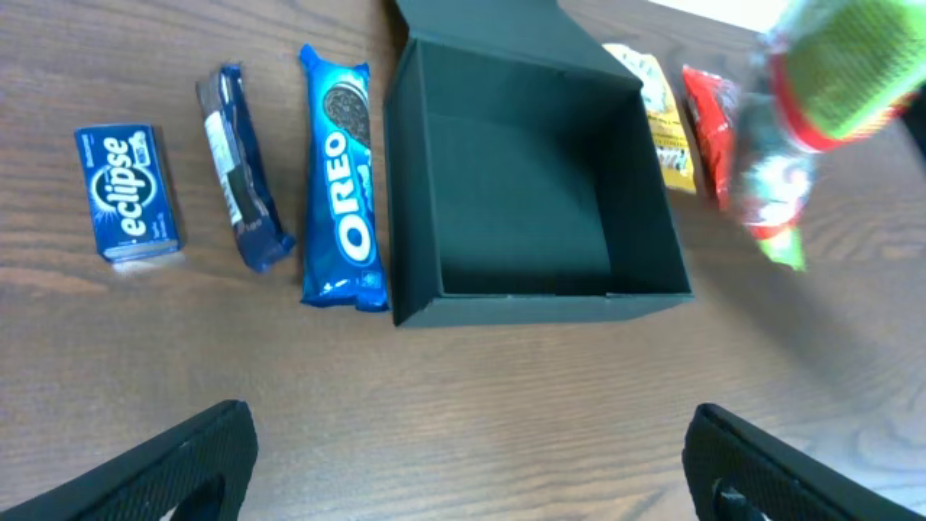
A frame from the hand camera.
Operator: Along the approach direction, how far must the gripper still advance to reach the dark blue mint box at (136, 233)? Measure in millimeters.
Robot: Roughly 169 millimeters.
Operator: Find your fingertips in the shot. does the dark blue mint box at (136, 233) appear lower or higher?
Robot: In the shot, the dark blue mint box at (136, 233) appears higher than the fingertips.
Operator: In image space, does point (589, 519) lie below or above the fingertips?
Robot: In the picture, point (589, 519) is below the fingertips.
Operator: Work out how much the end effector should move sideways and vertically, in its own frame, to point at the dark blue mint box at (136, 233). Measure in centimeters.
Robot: It's 18.4 centimeters to the left and 2.9 centimeters down.
